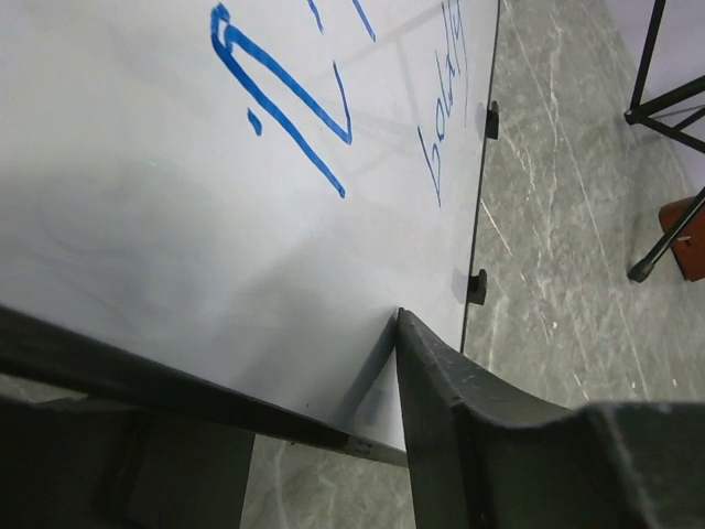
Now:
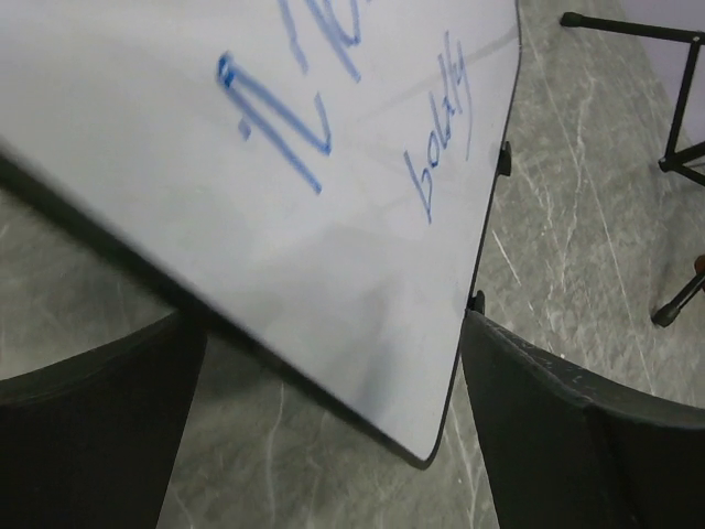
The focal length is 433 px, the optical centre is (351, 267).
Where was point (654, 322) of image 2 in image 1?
[630, 278]
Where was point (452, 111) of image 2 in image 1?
[453, 72]
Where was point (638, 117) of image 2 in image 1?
[602, 68]
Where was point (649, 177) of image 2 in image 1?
[615, 131]
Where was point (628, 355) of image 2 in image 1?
[610, 314]
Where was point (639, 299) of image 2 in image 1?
[616, 256]
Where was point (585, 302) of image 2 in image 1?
[570, 266]
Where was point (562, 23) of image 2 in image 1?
out of view
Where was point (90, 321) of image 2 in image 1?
hidden
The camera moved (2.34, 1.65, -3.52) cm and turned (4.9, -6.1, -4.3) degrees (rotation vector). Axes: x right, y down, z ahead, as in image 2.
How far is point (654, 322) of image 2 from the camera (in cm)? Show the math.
Match in image 1: (630, 278)
Lens distortion: small
With the camera's turn undone = (630, 278) rotated by (-4.9, 6.1, 4.3) degrees = (700, 342)
Parallax in x = 700 − 654 = 46 px
Pixels from centre = 700 − 351 = 349 px
Depth = (focal length × move right − pixels from centre × move ahead) / parallax = (433 × 2.34 − 349 × (-3.52)) / 46 = (1013.22 − (-1228.48)) / 46 = 2241.7 / 46 = 48.7 cm
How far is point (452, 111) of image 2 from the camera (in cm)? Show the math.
Match in image 1: (453, 72)
Lens distortion: small
With the camera's turn undone = (453, 72) rotated by (-4.9, 6.1, 4.3) degrees = (512, 119)
Parallax in x = 512 − 452 = 60 px
Pixels from centre = 512 − 351 = 161 px
Depth = (focal length × move right − pixels from centre × move ahead) / parallax = (433 × 2.34 − 161 × (-3.52)) / 60 = (1013.22 − (-566.72)) / 60 = 1579.94 / 60 = 26.3 cm
